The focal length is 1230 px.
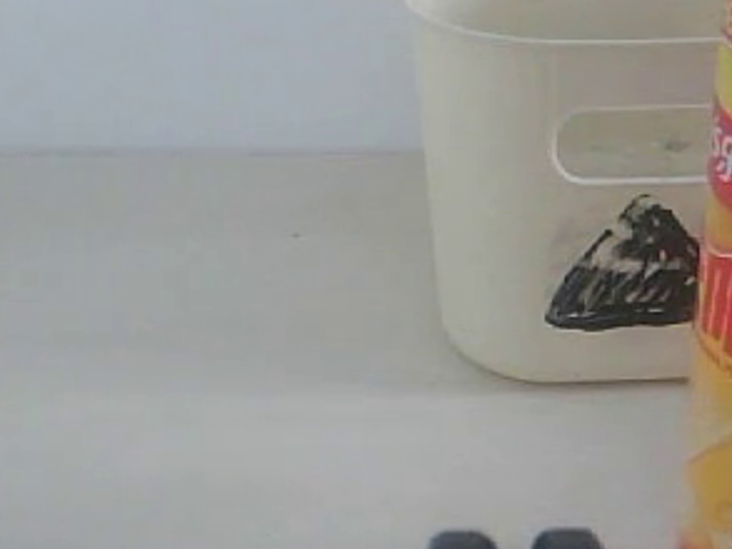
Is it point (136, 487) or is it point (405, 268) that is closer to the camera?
point (136, 487)

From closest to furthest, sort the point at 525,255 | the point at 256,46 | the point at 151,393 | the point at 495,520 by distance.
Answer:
the point at 495,520
the point at 525,255
the point at 151,393
the point at 256,46

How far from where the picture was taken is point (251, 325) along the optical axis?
53.5 centimetres

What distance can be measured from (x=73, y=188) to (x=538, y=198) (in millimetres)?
323

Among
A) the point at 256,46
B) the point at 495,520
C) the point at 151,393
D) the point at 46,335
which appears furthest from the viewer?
the point at 256,46

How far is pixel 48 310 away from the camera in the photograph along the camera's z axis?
55.7 centimetres

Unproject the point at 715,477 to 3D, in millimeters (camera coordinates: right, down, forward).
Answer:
(87, 51, 297)

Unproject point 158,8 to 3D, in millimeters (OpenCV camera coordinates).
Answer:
(-105, -137, 665)

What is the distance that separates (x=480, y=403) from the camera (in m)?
0.47

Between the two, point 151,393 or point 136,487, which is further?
point 151,393

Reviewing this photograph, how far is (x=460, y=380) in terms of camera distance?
0.49m

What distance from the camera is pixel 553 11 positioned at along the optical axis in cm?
63.6

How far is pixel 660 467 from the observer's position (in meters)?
0.43

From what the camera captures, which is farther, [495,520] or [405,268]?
[405,268]

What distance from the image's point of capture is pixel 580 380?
475 millimetres

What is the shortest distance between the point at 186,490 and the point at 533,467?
12.2 cm

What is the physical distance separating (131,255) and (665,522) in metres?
0.30

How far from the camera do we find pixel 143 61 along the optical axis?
2.234 feet

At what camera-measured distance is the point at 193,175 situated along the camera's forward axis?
2.225 ft

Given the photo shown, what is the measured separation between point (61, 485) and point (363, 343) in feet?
0.44

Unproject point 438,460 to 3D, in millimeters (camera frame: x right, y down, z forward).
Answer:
(26, 67, 441)

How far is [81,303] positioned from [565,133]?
0.24 metres

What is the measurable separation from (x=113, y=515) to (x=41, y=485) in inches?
1.34
